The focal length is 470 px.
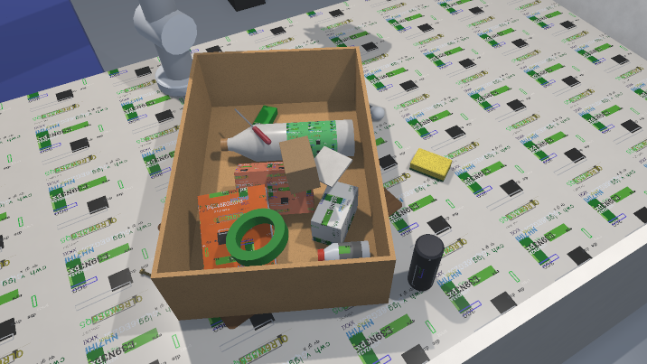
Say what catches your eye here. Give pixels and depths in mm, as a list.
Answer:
- tile [331, 165]: 963 mm
- sponge [430, 164]: 1102 mm
- bottle [315, 131]: 1092 mm
- box [266, 116]: 1220 mm

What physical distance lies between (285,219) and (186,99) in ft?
1.11

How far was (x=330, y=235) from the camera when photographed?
965mm

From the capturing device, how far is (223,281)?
803 mm

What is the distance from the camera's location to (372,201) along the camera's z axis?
99.8cm

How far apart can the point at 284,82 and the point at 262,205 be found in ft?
1.37

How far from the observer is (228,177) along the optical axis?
44.27 inches

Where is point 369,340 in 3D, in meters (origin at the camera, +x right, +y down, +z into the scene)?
(0.085, 0.294, 0.872)

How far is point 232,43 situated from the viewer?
1.46 metres

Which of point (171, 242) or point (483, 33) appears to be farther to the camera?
point (483, 33)

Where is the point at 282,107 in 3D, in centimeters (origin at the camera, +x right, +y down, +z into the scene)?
(-11.0, -19.9, 127.2)

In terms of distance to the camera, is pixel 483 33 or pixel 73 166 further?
pixel 483 33

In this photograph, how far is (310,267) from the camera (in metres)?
0.79

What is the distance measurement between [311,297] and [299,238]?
0.560ft

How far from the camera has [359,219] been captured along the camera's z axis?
103.7 centimetres

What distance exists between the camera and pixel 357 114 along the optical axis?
1223 mm

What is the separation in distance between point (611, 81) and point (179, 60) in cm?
121.0

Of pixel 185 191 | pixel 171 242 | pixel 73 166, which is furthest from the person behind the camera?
pixel 73 166
